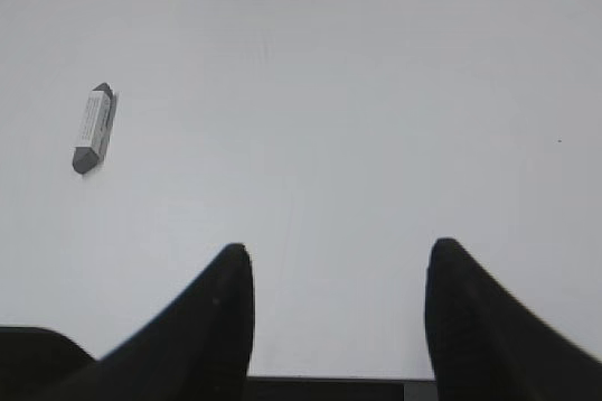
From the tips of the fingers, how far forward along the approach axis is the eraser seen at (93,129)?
9.5 in
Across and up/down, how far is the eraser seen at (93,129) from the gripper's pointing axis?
6.2 in left, 2.1 in down
